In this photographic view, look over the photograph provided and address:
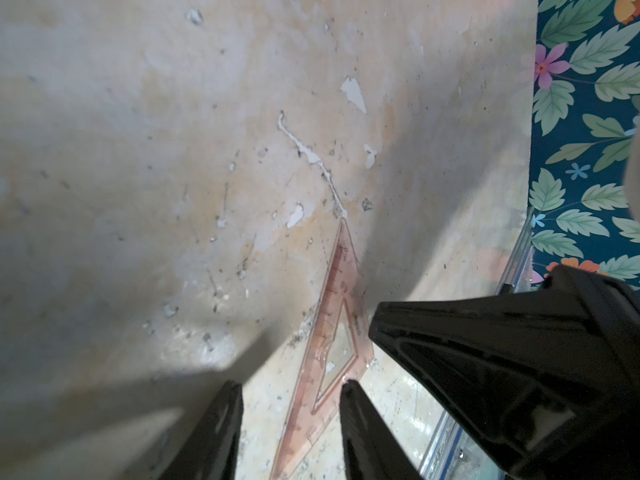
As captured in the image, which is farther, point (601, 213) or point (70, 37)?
point (601, 213)

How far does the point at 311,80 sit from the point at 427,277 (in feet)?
0.558

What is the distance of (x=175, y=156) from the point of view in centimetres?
7.4

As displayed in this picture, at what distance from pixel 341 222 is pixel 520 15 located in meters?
0.395

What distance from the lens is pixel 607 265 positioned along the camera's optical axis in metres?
0.570

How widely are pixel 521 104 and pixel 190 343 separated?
1.657 feet

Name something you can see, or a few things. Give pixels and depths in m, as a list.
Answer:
- set square (332, 333): 0.138 m

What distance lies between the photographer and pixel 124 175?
2.57 inches

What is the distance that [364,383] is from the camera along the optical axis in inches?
6.59

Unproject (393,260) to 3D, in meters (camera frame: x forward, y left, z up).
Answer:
(0.179, -0.047, -0.013)

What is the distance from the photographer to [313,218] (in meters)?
0.119

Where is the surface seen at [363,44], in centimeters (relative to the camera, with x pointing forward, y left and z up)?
(13.4, -2.1, 8.9)

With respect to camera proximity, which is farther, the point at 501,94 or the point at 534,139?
the point at 534,139

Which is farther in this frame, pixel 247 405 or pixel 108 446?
pixel 247 405

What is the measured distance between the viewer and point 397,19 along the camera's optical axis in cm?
15.3

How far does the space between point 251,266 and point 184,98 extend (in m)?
0.054

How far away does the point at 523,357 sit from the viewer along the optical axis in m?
0.101

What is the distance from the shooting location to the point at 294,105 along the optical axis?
10.5cm
